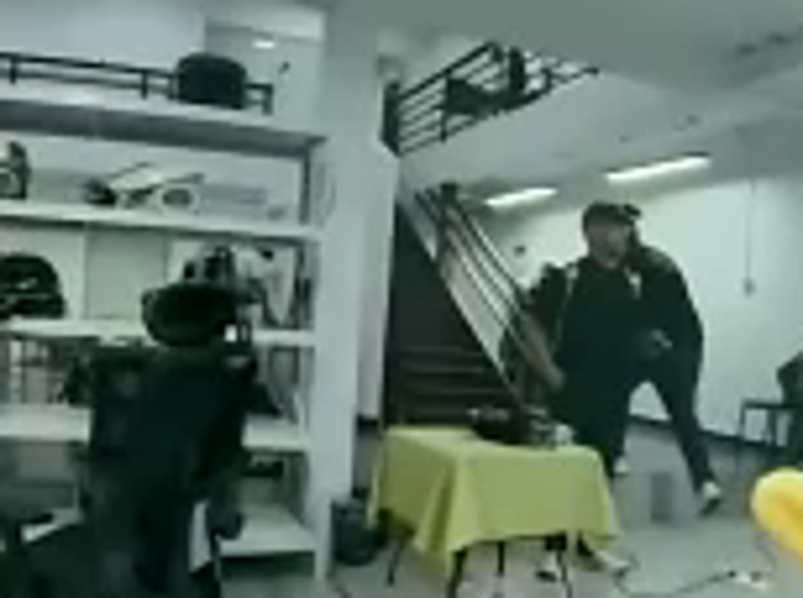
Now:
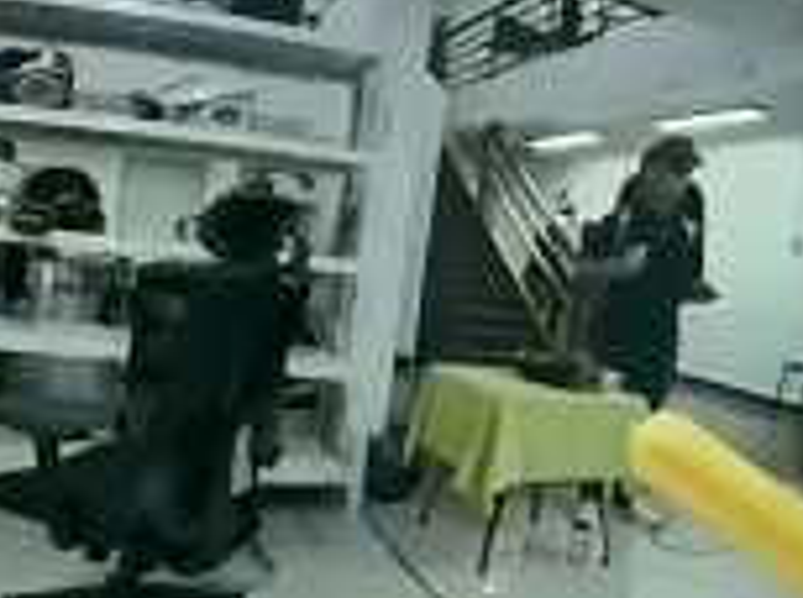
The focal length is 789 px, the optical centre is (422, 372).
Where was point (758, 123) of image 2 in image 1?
[703, 169]
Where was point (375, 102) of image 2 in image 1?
[322, 178]
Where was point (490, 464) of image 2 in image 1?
[447, 523]
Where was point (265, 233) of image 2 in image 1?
[211, 317]
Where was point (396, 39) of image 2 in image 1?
[342, 114]
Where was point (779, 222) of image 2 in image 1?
[729, 266]
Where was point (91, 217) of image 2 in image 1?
[52, 302]
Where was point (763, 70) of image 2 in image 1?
[702, 119]
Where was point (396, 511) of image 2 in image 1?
[362, 573]
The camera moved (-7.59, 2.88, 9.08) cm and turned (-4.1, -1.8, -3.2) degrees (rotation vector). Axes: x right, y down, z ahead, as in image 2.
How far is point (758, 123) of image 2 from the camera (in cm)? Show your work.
Match in image 1: (703, 169)
Lens distortion: too large to triangulate
Depth: about 562.9 cm
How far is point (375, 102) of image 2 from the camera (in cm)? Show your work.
Match in image 1: (322, 178)
Lens distortion: too large to triangulate
Depth: about 325.5 cm
